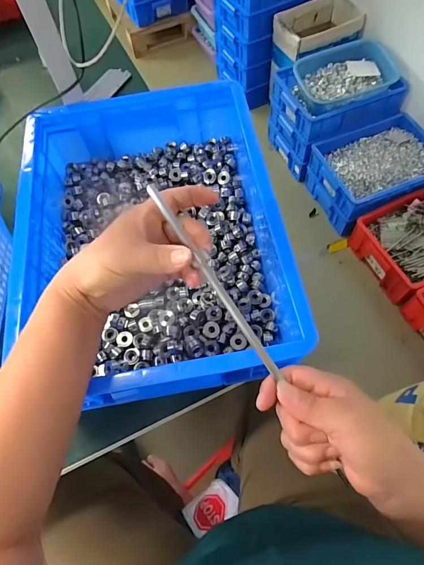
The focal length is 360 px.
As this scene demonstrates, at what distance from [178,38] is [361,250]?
5.547 feet

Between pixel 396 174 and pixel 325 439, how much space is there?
1.35m

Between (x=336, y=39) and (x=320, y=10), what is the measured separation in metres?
0.20

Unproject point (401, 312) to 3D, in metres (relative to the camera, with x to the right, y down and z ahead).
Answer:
(0.654, 0.103, 1.242)

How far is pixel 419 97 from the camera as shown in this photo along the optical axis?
4.968 feet

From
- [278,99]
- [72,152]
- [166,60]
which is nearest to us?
[72,152]

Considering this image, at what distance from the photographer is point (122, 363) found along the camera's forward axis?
0.43 meters

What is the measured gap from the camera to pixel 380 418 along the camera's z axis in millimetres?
275

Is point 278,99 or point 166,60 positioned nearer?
point 278,99

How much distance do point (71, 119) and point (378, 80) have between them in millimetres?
1363

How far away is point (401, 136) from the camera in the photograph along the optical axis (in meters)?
1.46

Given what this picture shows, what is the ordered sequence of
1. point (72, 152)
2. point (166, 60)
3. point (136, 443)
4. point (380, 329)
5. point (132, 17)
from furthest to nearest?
point (166, 60)
point (132, 17)
point (380, 329)
point (136, 443)
point (72, 152)

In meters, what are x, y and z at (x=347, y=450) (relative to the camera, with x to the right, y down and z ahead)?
(0.103, 0.128, 0.274)

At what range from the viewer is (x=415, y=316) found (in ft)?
3.88

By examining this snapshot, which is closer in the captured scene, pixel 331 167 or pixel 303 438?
pixel 303 438

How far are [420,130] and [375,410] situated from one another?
158.7 cm

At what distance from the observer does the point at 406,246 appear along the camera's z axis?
4.159 feet

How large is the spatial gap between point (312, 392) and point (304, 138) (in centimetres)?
132.1

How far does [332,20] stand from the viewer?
63.33 inches

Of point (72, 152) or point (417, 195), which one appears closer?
point (72, 152)

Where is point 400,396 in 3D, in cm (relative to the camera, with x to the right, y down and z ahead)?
(48.9, 29.8, 93.5)

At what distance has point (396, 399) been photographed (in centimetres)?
93.4

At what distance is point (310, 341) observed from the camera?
342 mm
